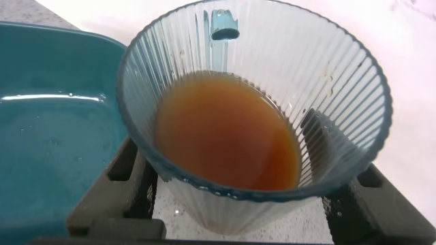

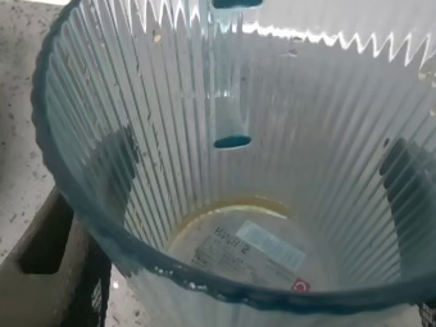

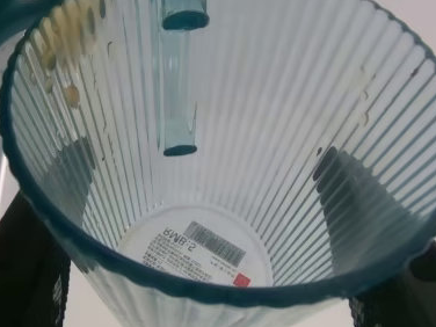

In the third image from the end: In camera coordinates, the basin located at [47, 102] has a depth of 26.3 centimetres.
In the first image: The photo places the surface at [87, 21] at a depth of 31.5 centimetres.
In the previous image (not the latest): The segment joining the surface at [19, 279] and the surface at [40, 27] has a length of 22.3 centimetres.
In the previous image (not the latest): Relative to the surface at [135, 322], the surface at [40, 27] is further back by 8.4 centimetres.
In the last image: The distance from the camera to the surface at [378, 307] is 8.9 centimetres.
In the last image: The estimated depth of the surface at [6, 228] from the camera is 8.1 centimetres.
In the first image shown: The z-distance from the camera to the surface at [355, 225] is 7.4 centimetres.
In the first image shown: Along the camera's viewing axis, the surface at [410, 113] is 26.3 centimetres out.
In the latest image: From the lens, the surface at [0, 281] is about 7.0 centimetres away.
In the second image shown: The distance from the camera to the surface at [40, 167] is 21.0 centimetres.
